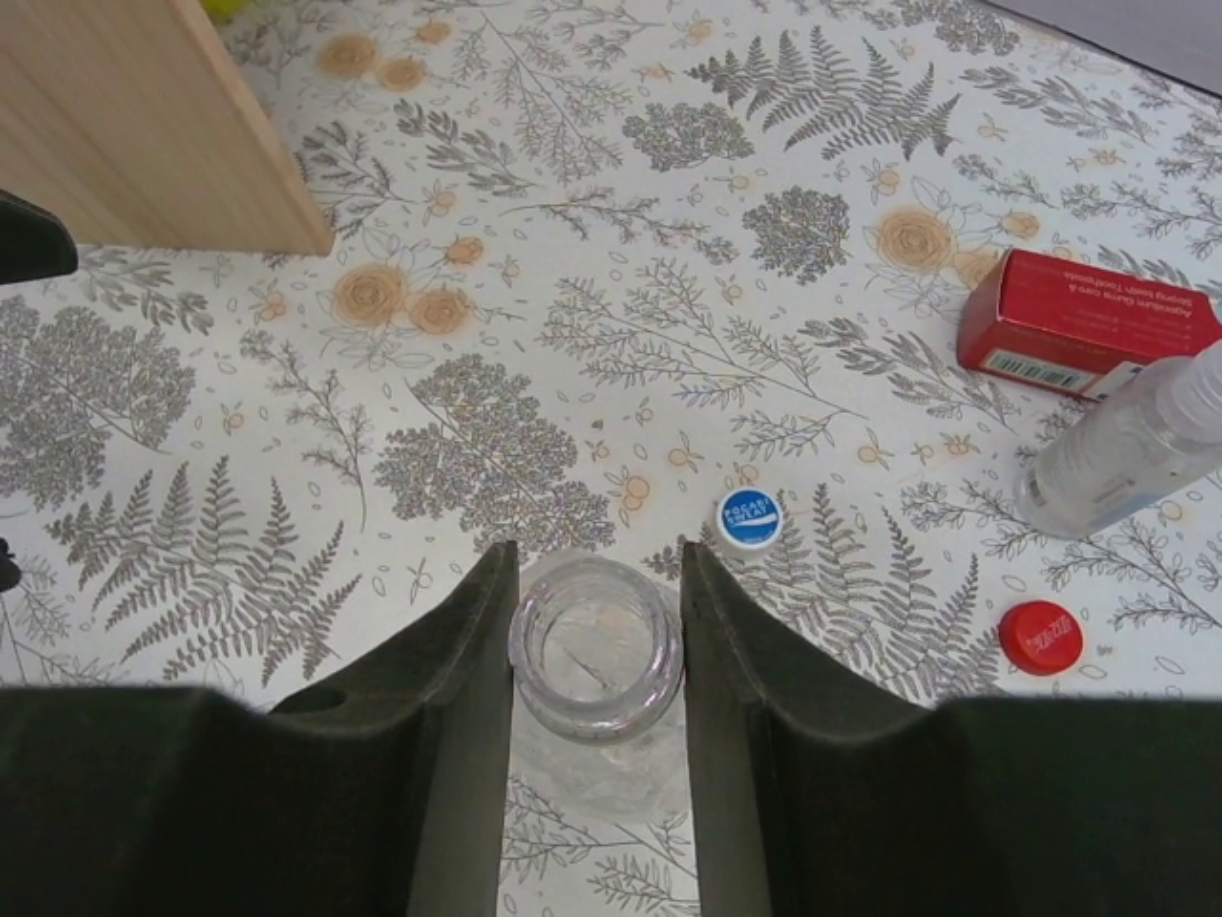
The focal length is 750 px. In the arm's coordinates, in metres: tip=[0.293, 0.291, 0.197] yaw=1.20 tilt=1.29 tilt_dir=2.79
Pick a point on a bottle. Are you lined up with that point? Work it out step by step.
Bottle: at (1152, 438)
Spot straight below the gripper: (633, 686)
Error right in the picture ≈ 0.179 m
Error up in the picture ≈ 0.067 m
Picture right, in the arm's axes = (cos(yaw), sin(yaw)) = (cos(1.20), sin(1.20)) = (0.362, 0.932)
Picture up, in the arm's axes = (-sin(yaw), cos(yaw)) = (-0.932, 0.362)
Move = error right × picture right + error up × picture up = 0.179 × (0.362, 0.932) + 0.067 × (-0.932, 0.362) = (0.002, 0.191) m
Target = tip + move = (0.293, 0.291) + (0.002, 0.191) = (0.295, 0.482) m
Length of the move = √(0.002² + 0.191²) = 0.191 m
Lined up (within 0.02 m)? 0.191 ≥ 0.02, so no
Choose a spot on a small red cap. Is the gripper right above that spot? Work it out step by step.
Small red cap: at (1037, 631)
Spot straight below the gripper: (633, 686)
Error right in the picture ≈ 0.167 m
Error up in the picture ≈ 0.019 m
Picture right, in the arm's axes = (cos(yaw), sin(yaw)) = (cos(1.20), sin(1.20)) = (0.362, 0.932)
Picture up, in the arm's axes = (-sin(yaw), cos(yaw)) = (-0.932, 0.362)
Move = error right × picture right + error up × picture up = 0.167 × (0.362, 0.932) + 0.019 × (-0.932, 0.362) = (0.043, 0.163) m
Target = tip + move = (0.293, 0.291) + (0.043, 0.163) = (0.336, 0.454) m
Length of the move = √(0.043² + 0.163²) = 0.169 m
Lined up (within 0.02 m)? 0.169 ≥ 0.02, so no
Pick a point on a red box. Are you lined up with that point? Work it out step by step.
Red box: at (1051, 323)
Spot straight below the gripper: (633, 686)
Error right in the picture ≈ 0.181 m
Error up in the picture ≈ 0.141 m
Picture right, in the arm's axes = (cos(yaw), sin(yaw)) = (cos(1.20), sin(1.20)) = (0.362, 0.932)
Picture up, in the arm's axes = (-sin(yaw), cos(yaw)) = (-0.932, 0.362)
Move = error right × picture right + error up × picture up = 0.181 × (0.362, 0.932) + 0.141 × (-0.932, 0.362) = (-0.066, 0.220) m
Target = tip + move = (0.293, 0.291) + (-0.066, 0.220) = (0.227, 0.511) m
Length of the move = √((-0.066)² + 0.220²) = 0.230 m
Lined up (within 0.02 m)? 0.230 ≥ 0.02, so no
